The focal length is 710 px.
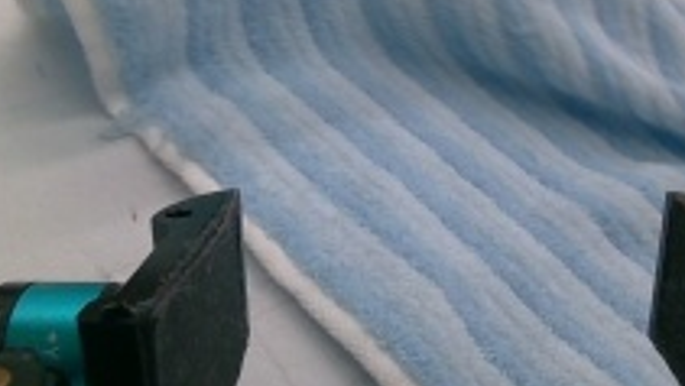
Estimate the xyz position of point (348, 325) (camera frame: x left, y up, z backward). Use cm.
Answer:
(-0.2, -2.9, -15.2)

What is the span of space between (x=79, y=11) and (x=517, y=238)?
0.401ft

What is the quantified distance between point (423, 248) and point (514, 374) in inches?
1.49

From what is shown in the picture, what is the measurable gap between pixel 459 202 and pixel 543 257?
1.03 inches

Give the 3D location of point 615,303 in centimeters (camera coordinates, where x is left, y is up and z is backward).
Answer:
(-6.7, -2.7, -16.9)

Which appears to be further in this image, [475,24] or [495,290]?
[475,24]

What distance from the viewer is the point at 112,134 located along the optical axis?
0.585 feet

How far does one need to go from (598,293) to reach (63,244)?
12.4 cm

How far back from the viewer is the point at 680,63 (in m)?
0.228

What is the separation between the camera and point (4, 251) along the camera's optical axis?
149 mm

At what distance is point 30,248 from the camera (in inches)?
5.92

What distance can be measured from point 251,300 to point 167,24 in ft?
0.264

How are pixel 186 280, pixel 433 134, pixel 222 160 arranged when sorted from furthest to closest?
pixel 433 134, pixel 222 160, pixel 186 280

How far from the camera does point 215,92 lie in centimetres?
19.6

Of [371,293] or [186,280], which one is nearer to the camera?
[186,280]

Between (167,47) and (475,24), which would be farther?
(475,24)

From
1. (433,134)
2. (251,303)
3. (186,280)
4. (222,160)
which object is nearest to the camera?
(186,280)

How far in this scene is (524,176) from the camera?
0.195 metres

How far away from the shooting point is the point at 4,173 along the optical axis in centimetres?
16.3

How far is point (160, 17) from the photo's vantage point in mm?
186

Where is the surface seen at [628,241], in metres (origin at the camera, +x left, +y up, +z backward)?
(-0.076, -0.013, -0.184)

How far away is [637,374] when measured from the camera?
0.156m

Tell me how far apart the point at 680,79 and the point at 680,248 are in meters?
0.153
